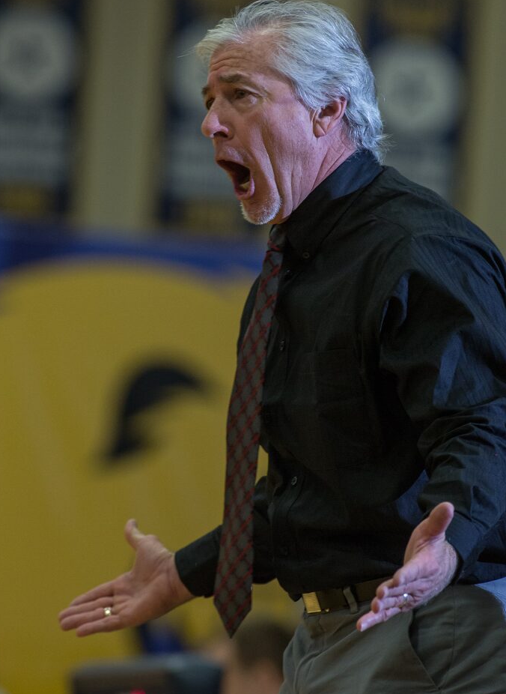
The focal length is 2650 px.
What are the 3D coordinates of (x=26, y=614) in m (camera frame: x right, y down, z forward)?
(-0.91, 1.08, 10.72)

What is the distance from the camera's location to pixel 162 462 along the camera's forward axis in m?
11.3

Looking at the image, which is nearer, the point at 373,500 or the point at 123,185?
the point at 373,500

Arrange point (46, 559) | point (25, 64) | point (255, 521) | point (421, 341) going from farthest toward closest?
1. point (25, 64)
2. point (46, 559)
3. point (255, 521)
4. point (421, 341)

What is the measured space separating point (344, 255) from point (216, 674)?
4.19m

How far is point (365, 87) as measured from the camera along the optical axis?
13.4 ft

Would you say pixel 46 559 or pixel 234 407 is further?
pixel 46 559

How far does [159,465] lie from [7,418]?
27.1 inches

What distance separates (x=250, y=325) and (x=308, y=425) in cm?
39

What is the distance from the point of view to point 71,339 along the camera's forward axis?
11243mm

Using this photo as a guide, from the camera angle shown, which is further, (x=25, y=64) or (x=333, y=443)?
(x=25, y=64)

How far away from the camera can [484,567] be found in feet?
11.4

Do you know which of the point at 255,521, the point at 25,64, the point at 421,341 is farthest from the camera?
the point at 25,64

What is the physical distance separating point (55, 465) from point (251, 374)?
714cm

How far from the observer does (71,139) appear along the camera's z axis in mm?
18934

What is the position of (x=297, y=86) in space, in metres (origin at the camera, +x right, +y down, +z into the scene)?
(0.07, -0.39, 3.93)

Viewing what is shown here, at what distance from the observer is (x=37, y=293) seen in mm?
11180

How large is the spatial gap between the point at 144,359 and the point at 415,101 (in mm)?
8234

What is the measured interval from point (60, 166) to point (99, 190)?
1.11 ft

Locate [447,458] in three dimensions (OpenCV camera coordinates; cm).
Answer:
(24, 14, 327)

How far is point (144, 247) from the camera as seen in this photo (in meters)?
11.4

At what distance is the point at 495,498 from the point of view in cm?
324

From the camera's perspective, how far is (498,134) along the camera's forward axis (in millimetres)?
19447
